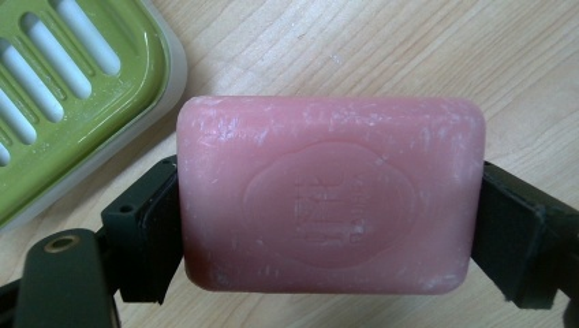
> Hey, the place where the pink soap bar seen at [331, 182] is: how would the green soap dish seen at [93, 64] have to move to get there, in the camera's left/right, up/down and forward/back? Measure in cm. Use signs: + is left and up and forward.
(-9.5, -4.7, -6.0)
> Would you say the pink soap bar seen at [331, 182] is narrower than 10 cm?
Yes
